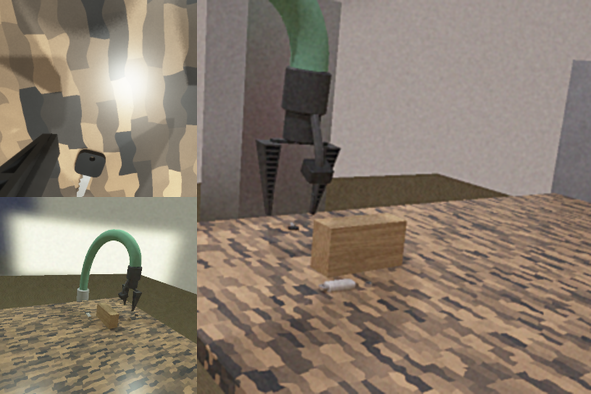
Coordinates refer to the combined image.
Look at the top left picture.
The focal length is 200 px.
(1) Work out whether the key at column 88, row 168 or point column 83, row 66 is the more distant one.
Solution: The key at column 88, row 168 is more distant.
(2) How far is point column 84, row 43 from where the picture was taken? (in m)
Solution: 0.111 m.
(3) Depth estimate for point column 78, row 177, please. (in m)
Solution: I'd estimate 0.150 m.
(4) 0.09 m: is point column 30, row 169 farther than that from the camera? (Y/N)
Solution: N
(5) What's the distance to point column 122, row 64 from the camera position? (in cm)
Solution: 11.4 cm, roughly.
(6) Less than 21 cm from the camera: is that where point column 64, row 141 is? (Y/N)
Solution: Y
